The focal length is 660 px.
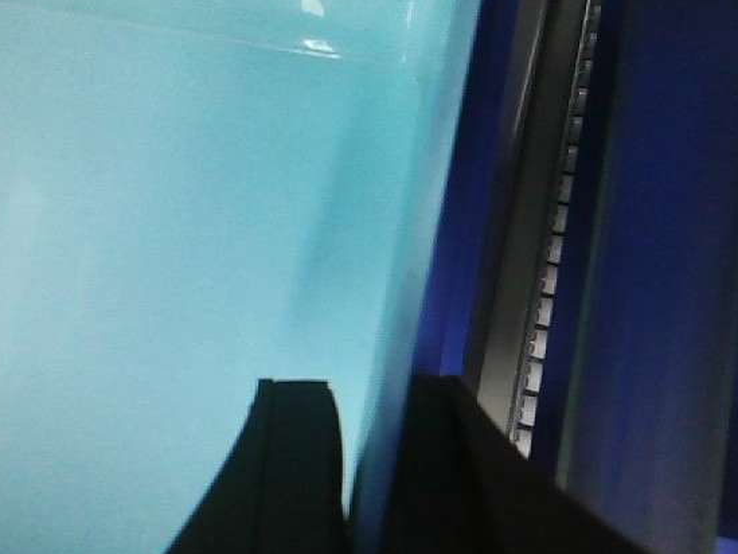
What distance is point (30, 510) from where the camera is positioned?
20.6 cm

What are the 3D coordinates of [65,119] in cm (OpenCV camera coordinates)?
(-9.8, -5.1, 21.0)

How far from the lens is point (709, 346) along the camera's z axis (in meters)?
0.188

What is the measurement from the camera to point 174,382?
20.7cm

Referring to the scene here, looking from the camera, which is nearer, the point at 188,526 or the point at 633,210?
the point at 188,526

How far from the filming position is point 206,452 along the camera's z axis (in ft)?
0.693

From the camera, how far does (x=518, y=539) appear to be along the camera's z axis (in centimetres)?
7.1

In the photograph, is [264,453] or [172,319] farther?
[172,319]

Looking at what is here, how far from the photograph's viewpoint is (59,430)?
8.14 inches

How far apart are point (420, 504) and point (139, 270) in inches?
5.76

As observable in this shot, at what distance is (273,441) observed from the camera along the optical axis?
3.73 inches

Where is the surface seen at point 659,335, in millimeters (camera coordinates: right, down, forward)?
(81, 16, 190)

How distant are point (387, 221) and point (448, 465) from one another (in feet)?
0.427

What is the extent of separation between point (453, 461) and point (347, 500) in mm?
16

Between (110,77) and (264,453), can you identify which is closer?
(264,453)

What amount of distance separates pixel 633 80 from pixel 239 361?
15.0cm

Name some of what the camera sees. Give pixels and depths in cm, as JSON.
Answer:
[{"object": "pale blue bin", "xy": [125, 213], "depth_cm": 20.5}]

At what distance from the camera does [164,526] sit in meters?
0.211
